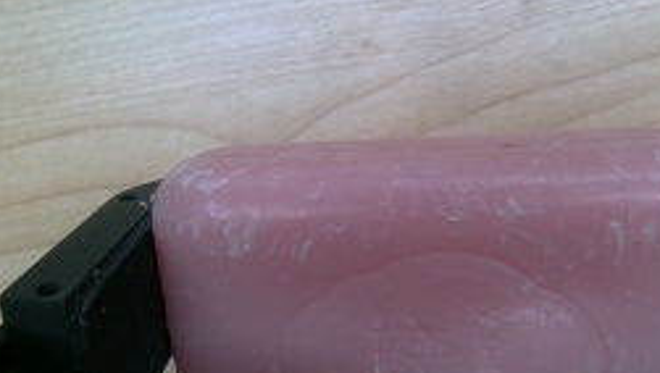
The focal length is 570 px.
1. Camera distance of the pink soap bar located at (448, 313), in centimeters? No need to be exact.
7 centimeters
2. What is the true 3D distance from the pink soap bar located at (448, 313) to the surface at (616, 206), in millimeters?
25 millimeters
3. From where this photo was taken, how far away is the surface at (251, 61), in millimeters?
131 millimeters
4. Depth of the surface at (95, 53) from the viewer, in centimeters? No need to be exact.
13 centimeters
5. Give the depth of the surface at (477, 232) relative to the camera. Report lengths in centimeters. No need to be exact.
7 centimeters
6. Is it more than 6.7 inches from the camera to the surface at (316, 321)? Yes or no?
No
